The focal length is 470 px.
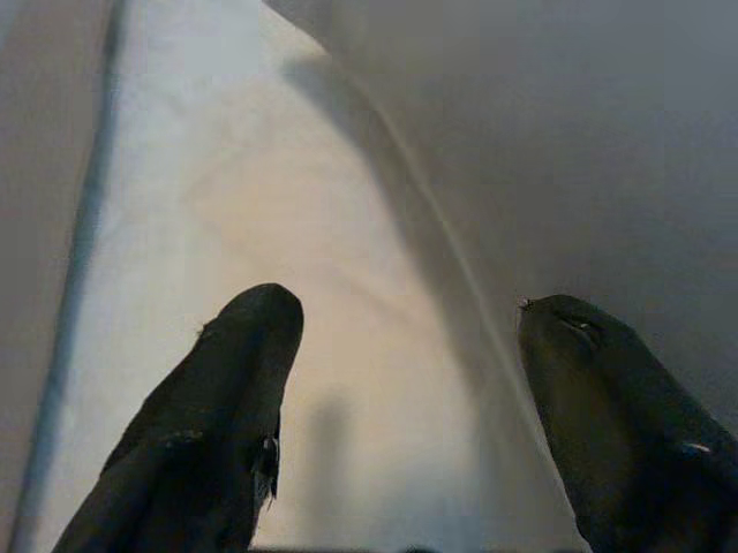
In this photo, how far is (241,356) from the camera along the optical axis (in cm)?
7.2

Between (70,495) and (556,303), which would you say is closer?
(556,303)

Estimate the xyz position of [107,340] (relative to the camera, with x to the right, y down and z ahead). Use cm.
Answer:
(-13.7, 3.4, 24.3)

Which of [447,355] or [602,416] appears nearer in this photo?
[602,416]

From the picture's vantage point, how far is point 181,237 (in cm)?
28.0

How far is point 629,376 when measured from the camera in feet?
0.224

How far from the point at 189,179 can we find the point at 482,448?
244 mm

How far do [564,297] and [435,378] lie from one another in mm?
125

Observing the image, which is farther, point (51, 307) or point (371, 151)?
point (371, 151)

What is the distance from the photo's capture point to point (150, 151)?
0.331m

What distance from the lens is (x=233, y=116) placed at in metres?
0.340

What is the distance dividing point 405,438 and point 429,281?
0.255 feet

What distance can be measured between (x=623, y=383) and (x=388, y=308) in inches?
6.64

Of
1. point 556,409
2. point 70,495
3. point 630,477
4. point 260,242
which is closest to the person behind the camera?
point 630,477

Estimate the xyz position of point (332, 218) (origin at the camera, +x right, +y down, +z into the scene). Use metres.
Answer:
(-0.022, -0.033, 0.271)

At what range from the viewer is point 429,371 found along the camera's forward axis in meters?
0.212

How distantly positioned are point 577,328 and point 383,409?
138mm

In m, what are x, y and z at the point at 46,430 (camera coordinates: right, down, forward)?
(-0.142, 0.068, 0.205)

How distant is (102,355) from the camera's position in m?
0.238

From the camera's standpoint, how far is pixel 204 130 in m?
0.336

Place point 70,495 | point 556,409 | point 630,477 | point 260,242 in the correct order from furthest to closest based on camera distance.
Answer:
point 260,242 → point 70,495 → point 556,409 → point 630,477

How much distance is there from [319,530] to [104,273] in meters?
0.187

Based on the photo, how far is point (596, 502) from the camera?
0.072 metres
